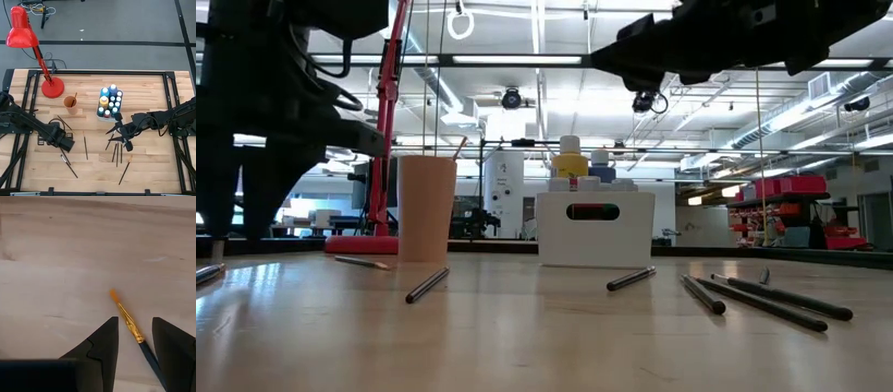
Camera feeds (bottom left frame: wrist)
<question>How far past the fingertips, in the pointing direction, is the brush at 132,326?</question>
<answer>roughly 2.3 cm</answer>
